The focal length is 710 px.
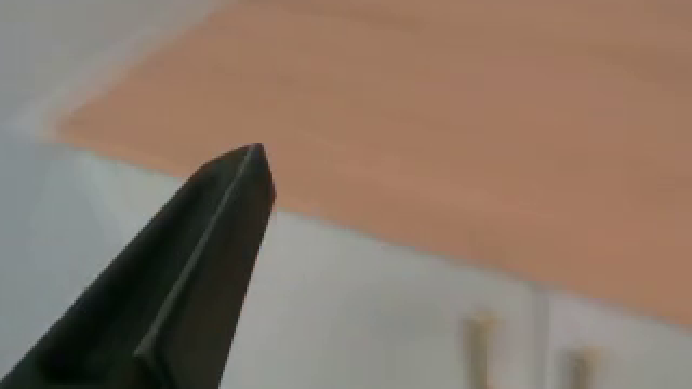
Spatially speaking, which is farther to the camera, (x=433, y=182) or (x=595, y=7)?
(x=595, y=7)

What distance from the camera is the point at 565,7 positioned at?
0.621 m

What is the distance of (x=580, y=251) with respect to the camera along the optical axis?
408mm

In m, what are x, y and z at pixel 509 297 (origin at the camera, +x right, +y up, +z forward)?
(0.105, -0.065, 0.432)

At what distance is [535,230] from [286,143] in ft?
0.645

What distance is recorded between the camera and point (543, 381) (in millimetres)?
495

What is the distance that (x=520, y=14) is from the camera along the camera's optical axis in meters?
0.622

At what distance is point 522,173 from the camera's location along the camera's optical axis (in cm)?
46.7

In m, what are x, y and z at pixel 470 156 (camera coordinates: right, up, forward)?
(0.090, 0.027, 0.487)

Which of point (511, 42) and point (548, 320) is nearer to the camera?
point (548, 320)

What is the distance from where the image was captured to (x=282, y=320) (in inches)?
24.09

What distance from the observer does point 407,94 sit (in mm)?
550

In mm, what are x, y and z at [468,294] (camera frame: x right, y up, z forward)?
(81, -66, 450)

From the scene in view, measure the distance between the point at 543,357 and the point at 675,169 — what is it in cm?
16.1

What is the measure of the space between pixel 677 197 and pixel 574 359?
13.2 cm

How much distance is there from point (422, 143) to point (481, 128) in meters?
0.045

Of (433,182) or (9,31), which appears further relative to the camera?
(9,31)

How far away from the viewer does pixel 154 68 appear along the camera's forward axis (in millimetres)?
627

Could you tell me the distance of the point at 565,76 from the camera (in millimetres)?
542

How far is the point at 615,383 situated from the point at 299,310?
256 millimetres

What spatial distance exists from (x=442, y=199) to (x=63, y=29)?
0.371 metres
